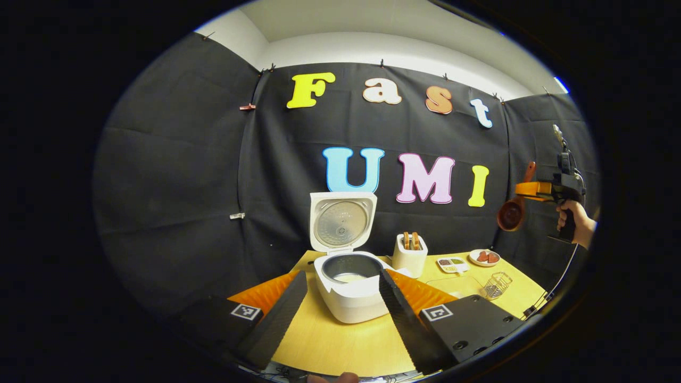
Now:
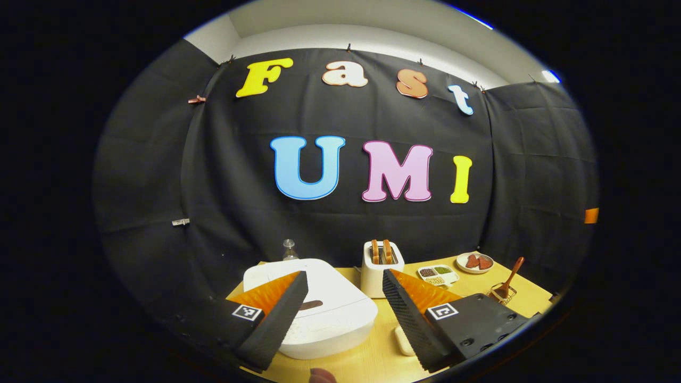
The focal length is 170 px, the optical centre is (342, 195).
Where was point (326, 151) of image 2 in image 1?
[369, 160]
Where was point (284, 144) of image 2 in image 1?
[334, 154]
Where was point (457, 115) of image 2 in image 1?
[477, 129]
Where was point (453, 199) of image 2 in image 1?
[471, 203]
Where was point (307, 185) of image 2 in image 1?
[353, 188]
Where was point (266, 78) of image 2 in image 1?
[313, 92]
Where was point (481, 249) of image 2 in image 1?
[494, 246]
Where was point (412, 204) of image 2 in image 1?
[436, 206]
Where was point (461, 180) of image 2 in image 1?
[478, 187]
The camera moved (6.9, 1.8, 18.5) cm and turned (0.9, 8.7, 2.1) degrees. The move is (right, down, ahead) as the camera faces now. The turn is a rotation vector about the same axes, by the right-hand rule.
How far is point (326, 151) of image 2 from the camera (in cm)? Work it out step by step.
Same point in image 1: (369, 160)
Lens distortion: too large to triangulate
Estimated depth ≈ 71.5 cm
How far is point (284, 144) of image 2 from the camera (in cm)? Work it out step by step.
Same point in image 1: (334, 154)
Lens distortion: too large to triangulate
Estimated depth ≈ 68.9 cm
